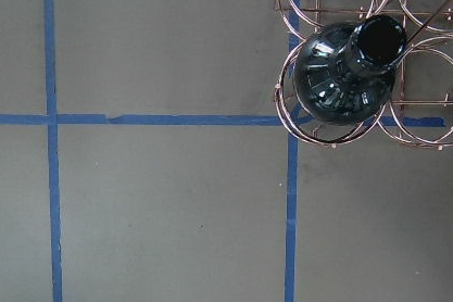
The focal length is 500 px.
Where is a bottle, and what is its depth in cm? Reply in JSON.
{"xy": [328, 92], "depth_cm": 34.1}
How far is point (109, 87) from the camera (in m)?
0.505
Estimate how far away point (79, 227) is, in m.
0.522
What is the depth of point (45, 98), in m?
0.506
